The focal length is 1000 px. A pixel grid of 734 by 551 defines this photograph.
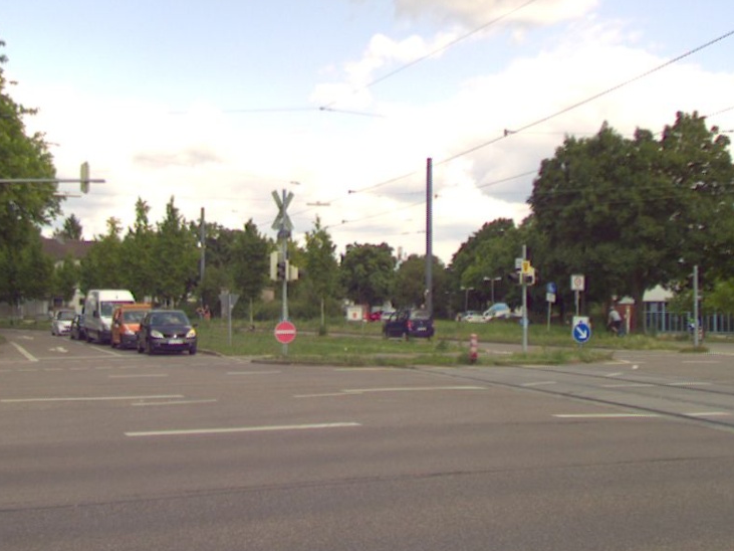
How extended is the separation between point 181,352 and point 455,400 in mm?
19729

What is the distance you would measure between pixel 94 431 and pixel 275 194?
67.2 feet

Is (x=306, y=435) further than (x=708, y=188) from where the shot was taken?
No

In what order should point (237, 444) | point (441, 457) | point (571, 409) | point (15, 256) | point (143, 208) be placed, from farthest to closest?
point (15, 256) > point (143, 208) > point (571, 409) > point (237, 444) > point (441, 457)

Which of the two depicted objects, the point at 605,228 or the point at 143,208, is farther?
the point at 605,228

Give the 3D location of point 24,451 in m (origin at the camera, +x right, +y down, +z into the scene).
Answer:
(-3.44, 1.73, 9.72)

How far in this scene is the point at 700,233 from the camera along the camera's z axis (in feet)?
188

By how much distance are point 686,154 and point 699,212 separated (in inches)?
174

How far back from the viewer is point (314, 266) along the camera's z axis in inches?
2172

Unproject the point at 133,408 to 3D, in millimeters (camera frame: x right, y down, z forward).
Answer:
(-3462, 1911, 14477)

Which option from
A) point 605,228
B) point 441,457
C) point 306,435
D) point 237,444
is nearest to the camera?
point 441,457

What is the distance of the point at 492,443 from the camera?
10860mm

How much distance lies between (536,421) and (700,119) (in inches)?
2118

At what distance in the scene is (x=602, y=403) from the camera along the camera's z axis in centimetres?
1680

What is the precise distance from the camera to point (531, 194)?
6362cm

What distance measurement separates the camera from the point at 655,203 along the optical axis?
5783cm

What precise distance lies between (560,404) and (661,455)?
6110mm

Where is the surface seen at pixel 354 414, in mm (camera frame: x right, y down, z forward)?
(-195, 1855, 13875)

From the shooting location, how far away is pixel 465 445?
10671mm

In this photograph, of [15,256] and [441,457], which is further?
[15,256]

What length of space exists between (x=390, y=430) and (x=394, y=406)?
290cm

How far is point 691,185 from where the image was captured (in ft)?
188

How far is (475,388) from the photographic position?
19850mm
